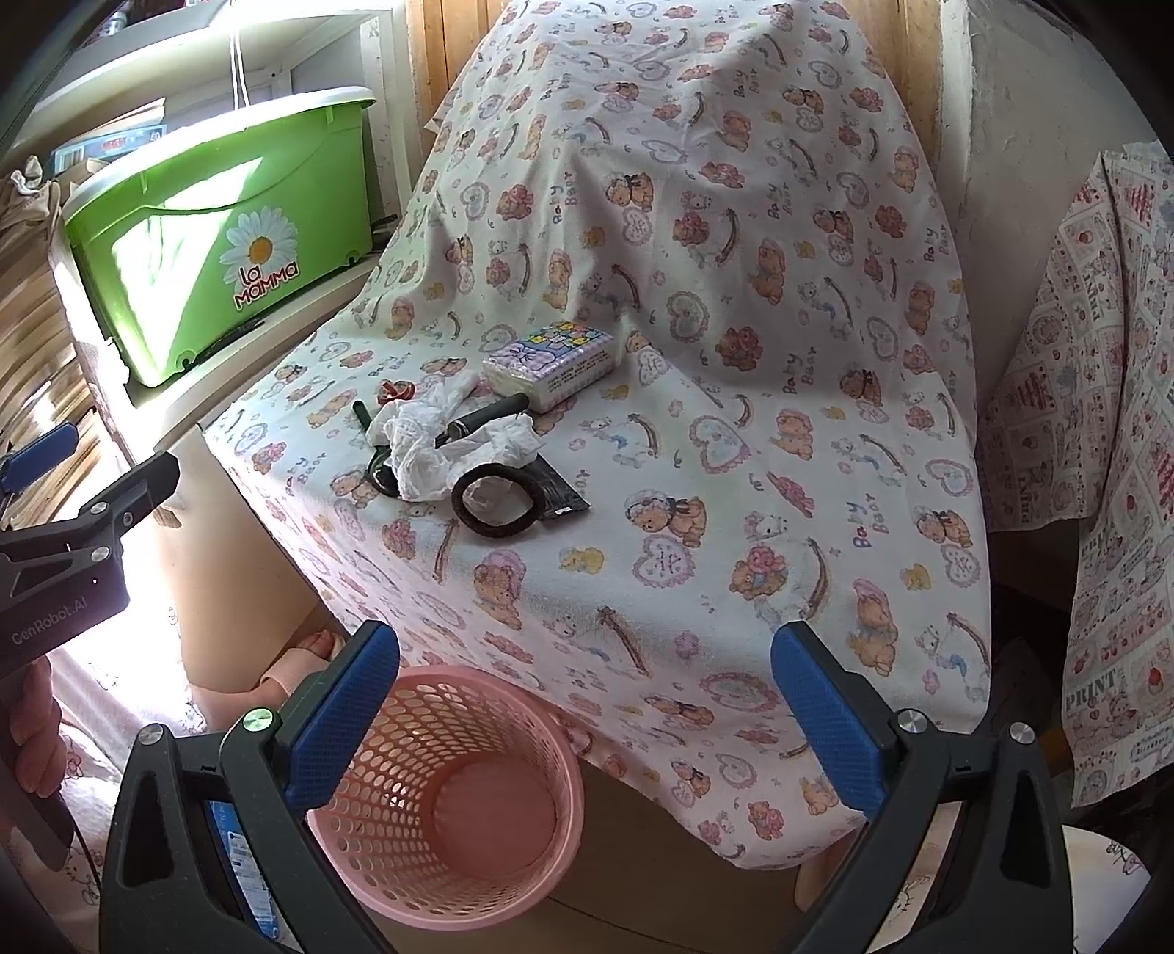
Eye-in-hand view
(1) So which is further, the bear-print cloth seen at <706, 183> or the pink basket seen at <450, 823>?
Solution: The pink basket
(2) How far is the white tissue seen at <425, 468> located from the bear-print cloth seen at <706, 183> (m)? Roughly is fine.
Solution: Around 0.25 meters
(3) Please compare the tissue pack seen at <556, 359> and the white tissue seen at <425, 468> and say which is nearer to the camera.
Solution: The white tissue
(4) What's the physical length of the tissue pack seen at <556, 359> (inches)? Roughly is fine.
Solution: Around 3 inches
